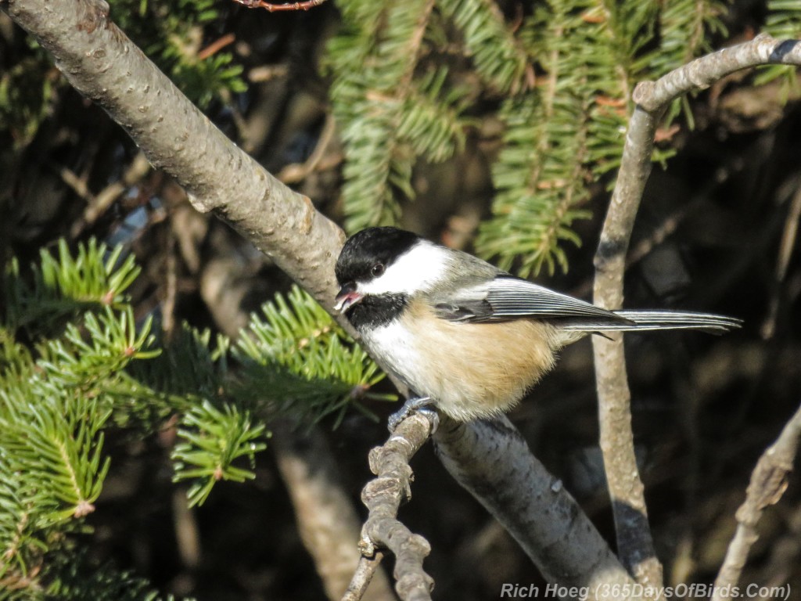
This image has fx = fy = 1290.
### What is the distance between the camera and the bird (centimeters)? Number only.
41.4

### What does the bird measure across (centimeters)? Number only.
5.0

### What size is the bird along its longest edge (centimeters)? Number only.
12.6

